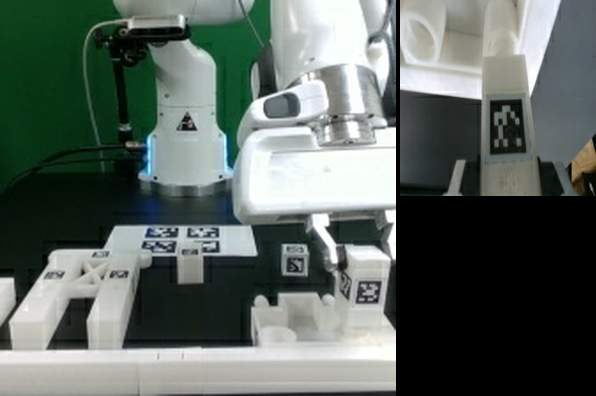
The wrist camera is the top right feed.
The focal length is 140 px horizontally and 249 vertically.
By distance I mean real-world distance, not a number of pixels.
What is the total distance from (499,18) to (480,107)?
11.0cm

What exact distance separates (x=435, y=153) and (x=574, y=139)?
0.273 m

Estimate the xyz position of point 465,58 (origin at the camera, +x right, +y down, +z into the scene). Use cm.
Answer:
(-3.3, -2.1, 13.3)

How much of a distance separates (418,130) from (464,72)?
158mm

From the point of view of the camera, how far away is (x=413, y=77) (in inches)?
5.24

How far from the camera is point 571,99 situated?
0.201m

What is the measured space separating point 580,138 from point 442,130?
25.2cm

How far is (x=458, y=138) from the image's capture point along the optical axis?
255 millimetres

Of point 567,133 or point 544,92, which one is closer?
point 544,92

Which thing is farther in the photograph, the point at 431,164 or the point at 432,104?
the point at 431,164

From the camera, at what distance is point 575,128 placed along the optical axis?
241 millimetres

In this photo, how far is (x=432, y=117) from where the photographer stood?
22.0 centimetres

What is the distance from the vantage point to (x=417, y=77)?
5.23 inches

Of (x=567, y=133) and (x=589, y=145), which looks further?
(x=589, y=145)

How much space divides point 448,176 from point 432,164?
52 mm

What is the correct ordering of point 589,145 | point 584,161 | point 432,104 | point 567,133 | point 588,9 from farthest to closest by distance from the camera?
point 584,161, point 589,145, point 567,133, point 432,104, point 588,9

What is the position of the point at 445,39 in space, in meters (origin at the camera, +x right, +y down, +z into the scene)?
(-0.053, -0.032, 0.137)

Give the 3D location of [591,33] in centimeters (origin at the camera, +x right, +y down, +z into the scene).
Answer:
(9.8, -3.8, 14.7)

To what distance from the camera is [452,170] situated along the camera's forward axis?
13.01 inches

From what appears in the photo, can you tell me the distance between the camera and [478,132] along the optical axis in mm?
244

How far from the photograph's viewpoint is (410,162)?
0.304m

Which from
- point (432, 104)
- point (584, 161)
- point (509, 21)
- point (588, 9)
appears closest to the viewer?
point (509, 21)

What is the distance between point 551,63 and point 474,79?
9.4cm
